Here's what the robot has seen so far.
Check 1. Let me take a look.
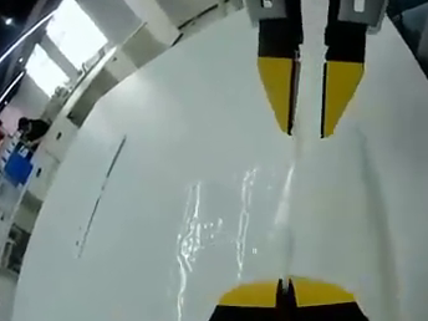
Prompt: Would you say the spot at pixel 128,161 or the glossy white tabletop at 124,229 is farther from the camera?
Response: the spot at pixel 128,161

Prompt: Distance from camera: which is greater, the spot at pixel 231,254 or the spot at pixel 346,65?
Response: the spot at pixel 231,254

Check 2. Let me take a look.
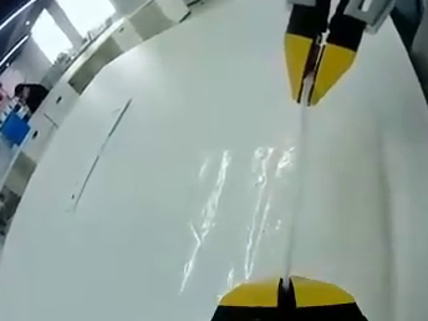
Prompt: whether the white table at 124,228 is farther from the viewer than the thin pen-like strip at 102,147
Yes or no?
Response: no

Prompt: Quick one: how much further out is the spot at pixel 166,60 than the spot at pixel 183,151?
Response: 31.6 centimeters

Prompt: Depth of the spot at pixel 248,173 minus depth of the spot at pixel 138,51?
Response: -69.3 centimeters

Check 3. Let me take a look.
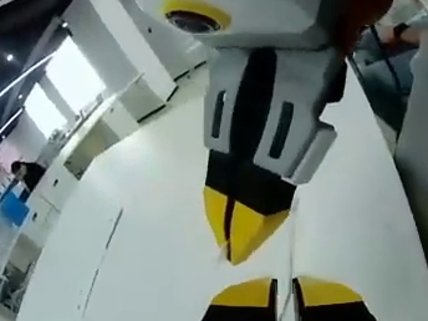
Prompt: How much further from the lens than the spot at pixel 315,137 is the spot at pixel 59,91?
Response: 458.0 centimeters

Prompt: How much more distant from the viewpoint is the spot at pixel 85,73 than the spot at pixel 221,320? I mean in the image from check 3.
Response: 431.7 centimeters

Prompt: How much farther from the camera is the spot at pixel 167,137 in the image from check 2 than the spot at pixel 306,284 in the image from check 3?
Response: 32.8 centimeters

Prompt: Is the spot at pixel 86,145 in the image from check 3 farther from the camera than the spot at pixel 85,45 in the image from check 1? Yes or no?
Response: no

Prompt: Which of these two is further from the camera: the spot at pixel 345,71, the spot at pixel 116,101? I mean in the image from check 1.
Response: the spot at pixel 116,101

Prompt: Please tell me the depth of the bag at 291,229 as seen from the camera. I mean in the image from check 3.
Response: 30.1 centimeters

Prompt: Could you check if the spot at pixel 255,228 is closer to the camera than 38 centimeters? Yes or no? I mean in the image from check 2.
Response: yes

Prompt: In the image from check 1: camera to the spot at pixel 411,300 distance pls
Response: 12.1 centimeters

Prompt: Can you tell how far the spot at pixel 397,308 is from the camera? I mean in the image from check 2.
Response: 13.2 centimeters

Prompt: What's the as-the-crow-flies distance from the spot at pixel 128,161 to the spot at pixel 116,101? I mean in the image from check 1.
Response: 52.1 centimeters

